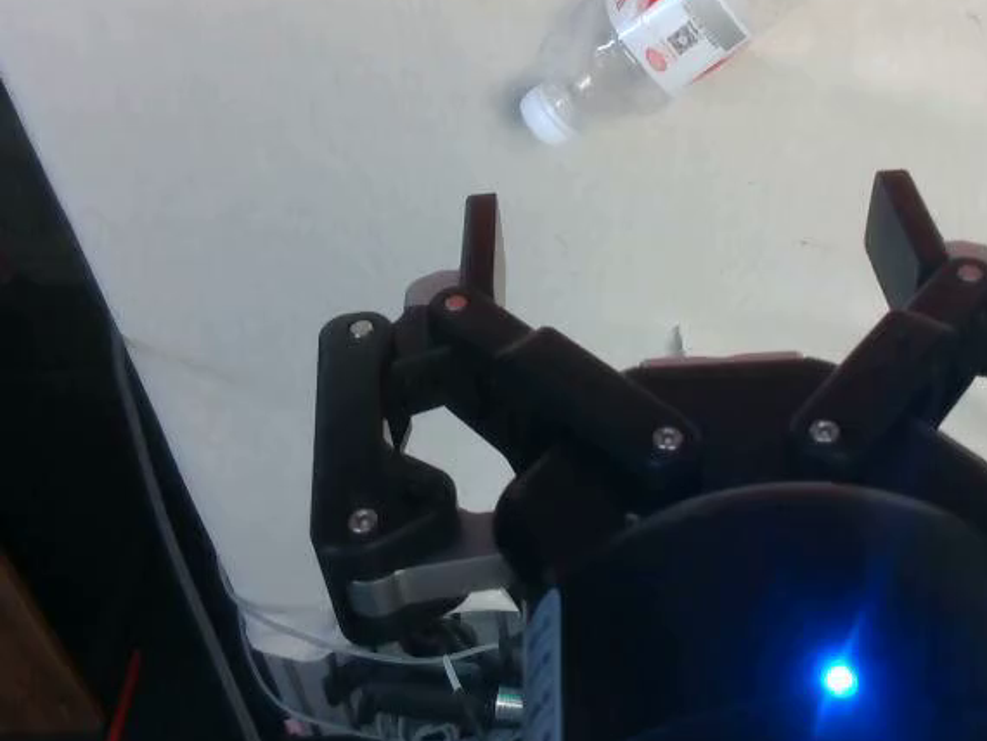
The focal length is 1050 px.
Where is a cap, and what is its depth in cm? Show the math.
Position in the image: (541, 113)
Opposite edges: (526, 92), (560, 142)
Span in the image = √((560 − 526)² + (142 − 92)²) = 60 px
True span ≈ 3.1 cm
Depth = focal length × true span / span in the image = 1050 × 3.1 / 60 = 54.2 cm
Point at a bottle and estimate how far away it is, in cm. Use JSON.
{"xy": [664, 23], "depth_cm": 49.6}
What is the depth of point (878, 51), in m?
0.574
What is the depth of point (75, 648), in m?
1.178
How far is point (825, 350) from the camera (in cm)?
72.0
